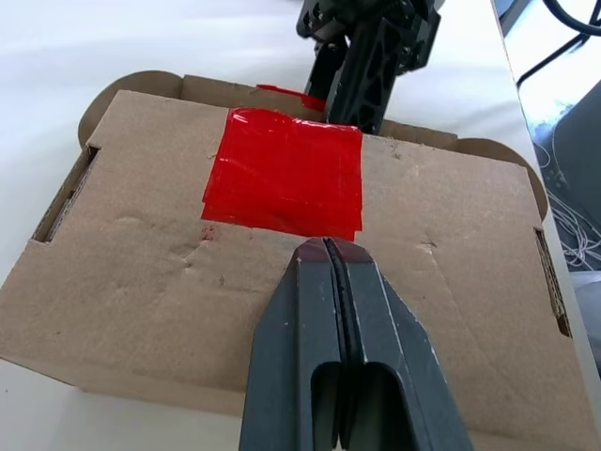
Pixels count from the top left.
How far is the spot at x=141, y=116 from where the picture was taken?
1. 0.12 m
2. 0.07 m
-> 1. 0.12 m
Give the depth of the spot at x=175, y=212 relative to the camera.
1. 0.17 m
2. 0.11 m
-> 2. 0.11 m
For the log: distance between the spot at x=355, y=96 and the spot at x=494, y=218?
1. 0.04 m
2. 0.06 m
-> 2. 0.06 m
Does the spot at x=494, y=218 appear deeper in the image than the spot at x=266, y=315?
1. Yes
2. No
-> 1. Yes
